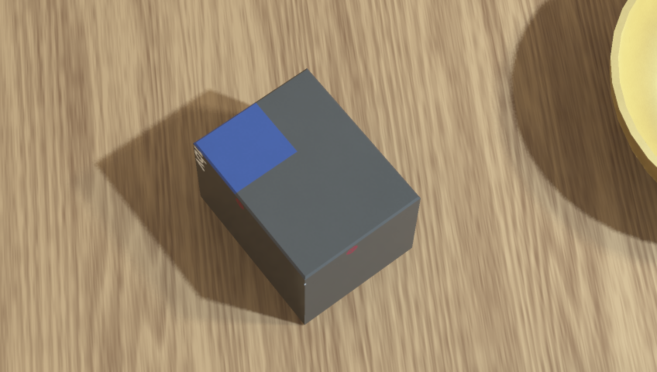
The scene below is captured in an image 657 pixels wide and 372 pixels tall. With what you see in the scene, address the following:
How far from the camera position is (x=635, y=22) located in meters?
0.60

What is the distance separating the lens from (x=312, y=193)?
0.55m

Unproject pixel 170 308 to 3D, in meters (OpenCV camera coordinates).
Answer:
(-0.062, 0.048, 0.582)

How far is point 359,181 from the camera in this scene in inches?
21.76

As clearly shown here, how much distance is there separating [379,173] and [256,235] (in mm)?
52

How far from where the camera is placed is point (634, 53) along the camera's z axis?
0.61 meters

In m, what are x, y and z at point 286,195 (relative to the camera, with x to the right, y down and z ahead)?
(-0.016, 0.004, 0.550)

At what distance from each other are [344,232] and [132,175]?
10.8 centimetres

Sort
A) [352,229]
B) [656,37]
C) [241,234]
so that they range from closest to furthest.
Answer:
1. [352,229]
2. [241,234]
3. [656,37]

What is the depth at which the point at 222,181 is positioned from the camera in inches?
21.84

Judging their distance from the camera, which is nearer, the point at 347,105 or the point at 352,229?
the point at 352,229

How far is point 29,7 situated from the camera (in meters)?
0.64

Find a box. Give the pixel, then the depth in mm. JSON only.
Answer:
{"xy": [306, 194], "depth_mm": 550}

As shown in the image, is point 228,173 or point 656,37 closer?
point 228,173

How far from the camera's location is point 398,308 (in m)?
0.58

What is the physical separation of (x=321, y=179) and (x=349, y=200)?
0.01 metres

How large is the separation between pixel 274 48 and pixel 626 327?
0.611 feet

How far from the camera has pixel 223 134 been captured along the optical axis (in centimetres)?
56.0
